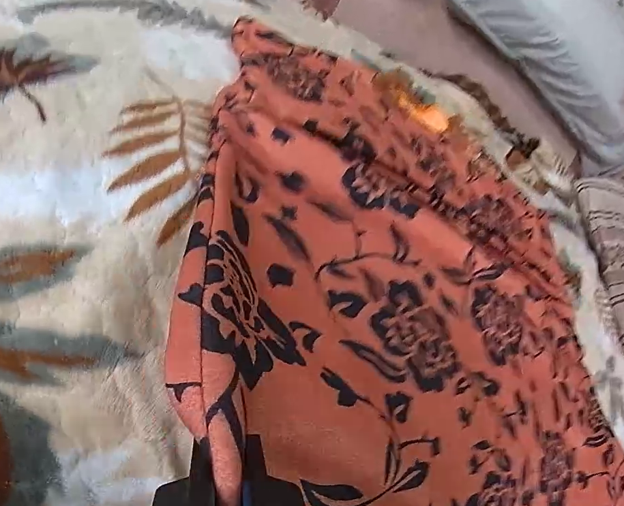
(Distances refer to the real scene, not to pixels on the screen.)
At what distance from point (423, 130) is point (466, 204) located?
0.11 m

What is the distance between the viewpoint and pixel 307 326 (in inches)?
7.74

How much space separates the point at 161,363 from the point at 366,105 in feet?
1.09

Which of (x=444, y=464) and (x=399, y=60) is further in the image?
(x=399, y=60)

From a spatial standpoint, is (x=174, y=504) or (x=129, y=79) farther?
(x=129, y=79)

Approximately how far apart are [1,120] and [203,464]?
0.688ft

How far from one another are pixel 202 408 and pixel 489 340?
241 mm

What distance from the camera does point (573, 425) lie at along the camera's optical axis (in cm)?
32.7

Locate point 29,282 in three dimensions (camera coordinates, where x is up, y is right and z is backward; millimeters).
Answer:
(-8, -111, -139)

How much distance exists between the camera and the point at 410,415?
0.669 feet

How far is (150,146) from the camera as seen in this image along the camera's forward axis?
221 millimetres

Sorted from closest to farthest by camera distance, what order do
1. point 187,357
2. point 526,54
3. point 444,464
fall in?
point 187,357
point 444,464
point 526,54

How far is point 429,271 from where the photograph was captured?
0.28m

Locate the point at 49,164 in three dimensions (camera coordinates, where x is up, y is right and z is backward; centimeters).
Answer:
(5.1, -12.6, -17.6)

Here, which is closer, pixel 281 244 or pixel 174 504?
pixel 174 504

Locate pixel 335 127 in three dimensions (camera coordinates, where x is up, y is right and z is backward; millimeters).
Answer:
(98, 22, -318)

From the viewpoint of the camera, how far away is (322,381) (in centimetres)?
18.4

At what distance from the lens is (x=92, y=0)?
0.31 m

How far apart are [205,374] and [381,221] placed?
18.8cm

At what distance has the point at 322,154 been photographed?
27.3cm

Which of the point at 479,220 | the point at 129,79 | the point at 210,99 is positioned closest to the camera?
the point at 129,79

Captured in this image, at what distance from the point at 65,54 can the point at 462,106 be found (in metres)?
0.65

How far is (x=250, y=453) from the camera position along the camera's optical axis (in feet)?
0.32
